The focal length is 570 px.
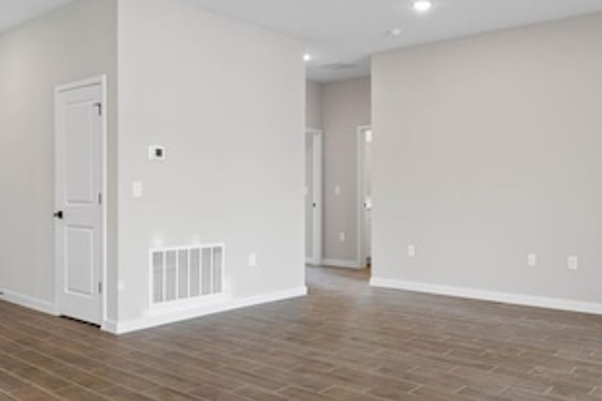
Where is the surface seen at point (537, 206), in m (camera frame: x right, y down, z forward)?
(2.46, 0.06, 5.74)

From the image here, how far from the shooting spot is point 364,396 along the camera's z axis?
3.24 metres

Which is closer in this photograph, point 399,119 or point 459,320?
point 459,320

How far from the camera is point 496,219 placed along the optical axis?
6.04 m

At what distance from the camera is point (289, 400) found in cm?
321

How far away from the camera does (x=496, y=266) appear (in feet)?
19.8

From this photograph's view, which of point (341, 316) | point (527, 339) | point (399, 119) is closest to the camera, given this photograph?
point (527, 339)

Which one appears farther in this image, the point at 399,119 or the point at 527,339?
the point at 399,119

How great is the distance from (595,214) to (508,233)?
2.93 feet

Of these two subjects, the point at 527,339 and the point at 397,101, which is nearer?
the point at 527,339

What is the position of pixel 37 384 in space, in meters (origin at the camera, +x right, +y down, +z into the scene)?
(-1.58, 1.11, 3.54)

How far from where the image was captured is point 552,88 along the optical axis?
563 centimetres

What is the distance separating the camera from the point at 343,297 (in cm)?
636

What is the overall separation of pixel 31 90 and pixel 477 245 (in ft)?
16.3

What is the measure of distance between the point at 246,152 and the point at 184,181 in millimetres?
864

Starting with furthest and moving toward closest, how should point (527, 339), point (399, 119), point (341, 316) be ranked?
1. point (399, 119)
2. point (341, 316)
3. point (527, 339)

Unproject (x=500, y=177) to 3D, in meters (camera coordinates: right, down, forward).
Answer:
(2.17, -0.25, 6.01)

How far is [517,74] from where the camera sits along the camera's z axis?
5868 mm

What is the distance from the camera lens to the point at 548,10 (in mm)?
5292

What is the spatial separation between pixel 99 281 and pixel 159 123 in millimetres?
1469

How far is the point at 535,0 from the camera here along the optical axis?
502 centimetres

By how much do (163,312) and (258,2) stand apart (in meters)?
2.93

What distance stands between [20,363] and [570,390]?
3.57 metres
